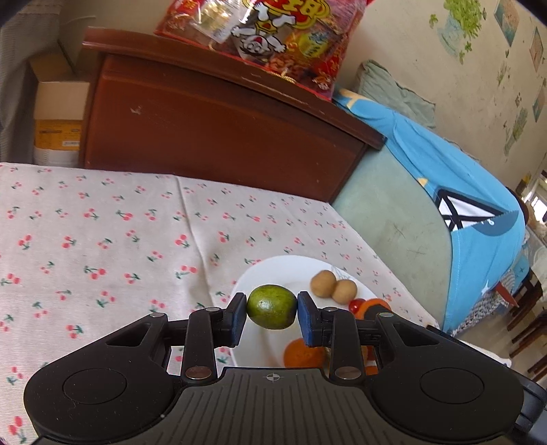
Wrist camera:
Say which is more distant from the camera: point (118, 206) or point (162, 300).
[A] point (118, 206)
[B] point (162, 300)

A

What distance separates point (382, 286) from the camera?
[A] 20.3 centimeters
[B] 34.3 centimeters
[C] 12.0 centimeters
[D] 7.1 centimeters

B

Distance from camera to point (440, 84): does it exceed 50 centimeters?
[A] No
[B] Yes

B

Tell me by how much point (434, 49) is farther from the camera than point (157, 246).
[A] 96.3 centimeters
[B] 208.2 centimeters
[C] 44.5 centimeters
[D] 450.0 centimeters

C

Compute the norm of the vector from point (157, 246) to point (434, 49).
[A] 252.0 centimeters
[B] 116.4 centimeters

B

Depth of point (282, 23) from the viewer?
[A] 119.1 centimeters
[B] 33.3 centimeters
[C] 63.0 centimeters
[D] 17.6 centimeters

B

